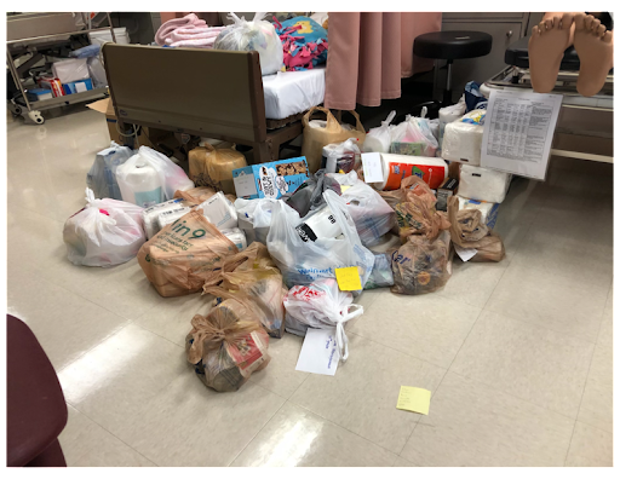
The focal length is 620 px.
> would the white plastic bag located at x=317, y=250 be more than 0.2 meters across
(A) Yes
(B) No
(A)
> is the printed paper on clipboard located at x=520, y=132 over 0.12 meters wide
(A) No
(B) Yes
(B)
